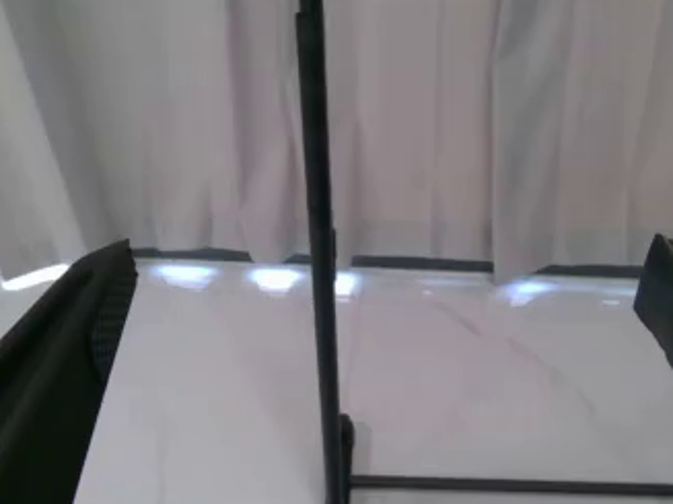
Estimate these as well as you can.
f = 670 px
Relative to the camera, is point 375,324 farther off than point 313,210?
Yes

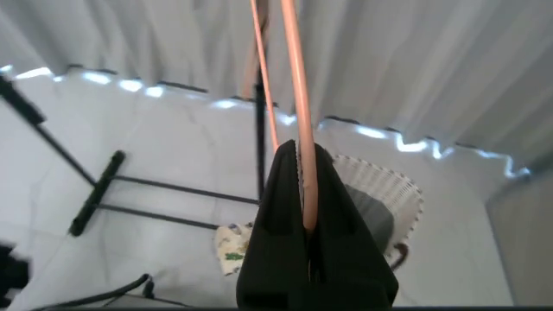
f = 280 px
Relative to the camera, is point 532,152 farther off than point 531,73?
Yes

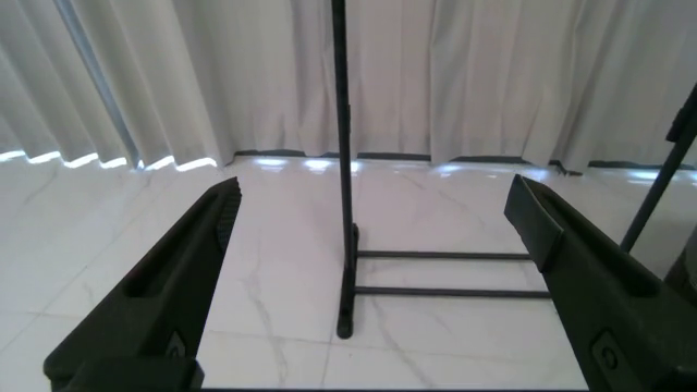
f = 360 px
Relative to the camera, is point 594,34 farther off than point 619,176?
No

